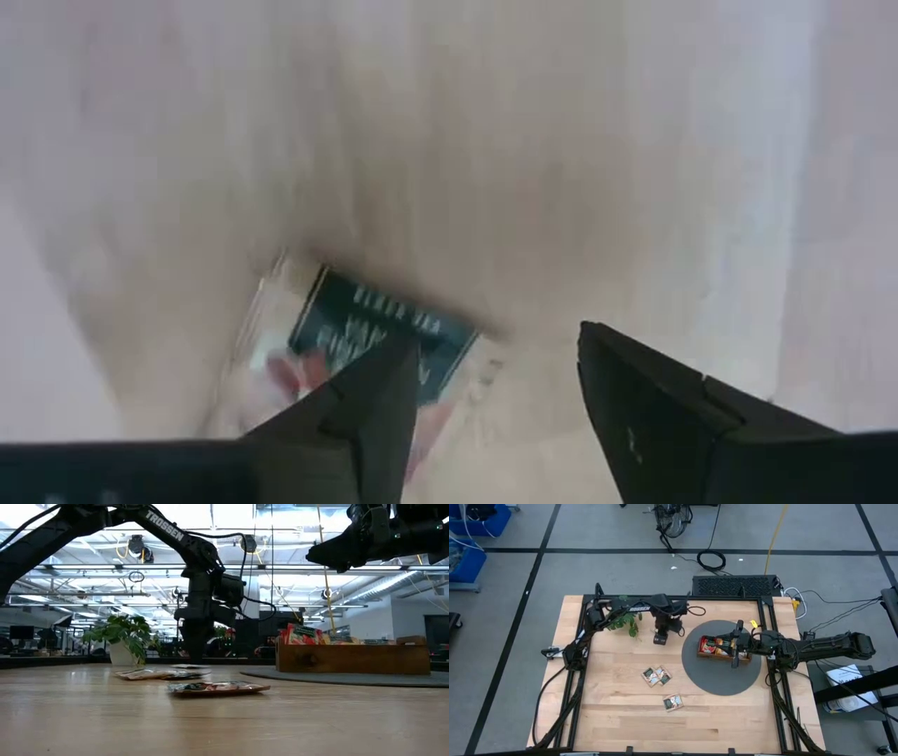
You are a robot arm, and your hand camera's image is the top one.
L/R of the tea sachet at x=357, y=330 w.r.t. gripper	Left
